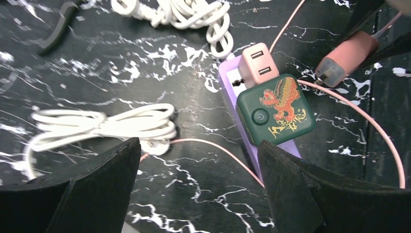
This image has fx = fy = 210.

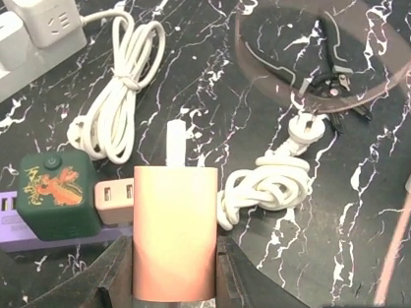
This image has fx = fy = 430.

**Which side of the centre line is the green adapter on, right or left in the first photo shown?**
right

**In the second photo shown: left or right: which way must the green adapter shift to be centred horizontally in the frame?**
right

